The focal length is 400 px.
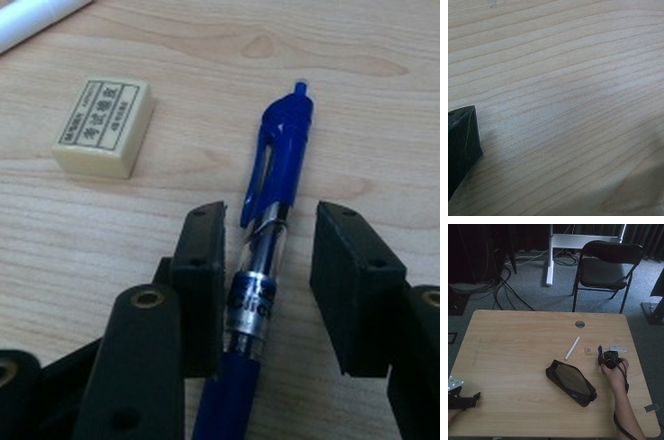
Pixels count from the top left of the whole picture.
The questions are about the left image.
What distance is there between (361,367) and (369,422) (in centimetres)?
2.8

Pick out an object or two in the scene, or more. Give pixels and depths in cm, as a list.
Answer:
- cream eraser (103, 127): 12.2 cm
- blue click pen (273, 173): 11.8 cm

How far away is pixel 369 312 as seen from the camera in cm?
7.1

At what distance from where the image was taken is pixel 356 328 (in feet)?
0.237

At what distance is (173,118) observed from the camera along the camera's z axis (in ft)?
0.461

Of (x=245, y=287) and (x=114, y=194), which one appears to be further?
(x=114, y=194)

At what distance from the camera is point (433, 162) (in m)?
0.130

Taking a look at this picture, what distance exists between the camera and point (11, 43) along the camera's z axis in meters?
0.156

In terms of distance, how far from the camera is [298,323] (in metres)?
0.105

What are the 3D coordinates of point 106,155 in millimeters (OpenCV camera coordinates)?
(-33, -19, 118)

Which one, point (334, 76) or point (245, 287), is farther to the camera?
point (334, 76)

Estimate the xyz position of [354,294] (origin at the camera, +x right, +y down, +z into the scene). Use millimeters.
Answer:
(24, 13, 71)

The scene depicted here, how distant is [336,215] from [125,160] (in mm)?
66

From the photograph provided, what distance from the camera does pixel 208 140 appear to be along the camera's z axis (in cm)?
13.5

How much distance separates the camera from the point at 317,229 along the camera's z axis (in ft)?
0.301

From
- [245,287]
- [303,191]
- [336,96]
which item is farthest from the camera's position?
[336,96]

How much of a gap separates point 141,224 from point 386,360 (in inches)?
2.97
